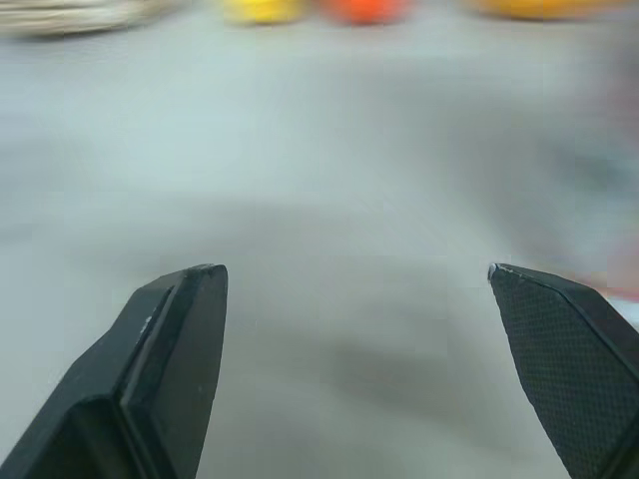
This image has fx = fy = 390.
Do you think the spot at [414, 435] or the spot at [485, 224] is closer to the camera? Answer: The spot at [414, 435]
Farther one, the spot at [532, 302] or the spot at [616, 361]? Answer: The spot at [532, 302]
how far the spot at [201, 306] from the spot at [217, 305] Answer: Around 1 centimeter
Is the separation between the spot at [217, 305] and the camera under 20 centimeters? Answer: Yes
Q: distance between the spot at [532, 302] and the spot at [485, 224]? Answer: Around 6 centimeters
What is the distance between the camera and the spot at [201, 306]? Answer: Around 8 centimeters
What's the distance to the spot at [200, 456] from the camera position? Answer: Around 7 centimeters
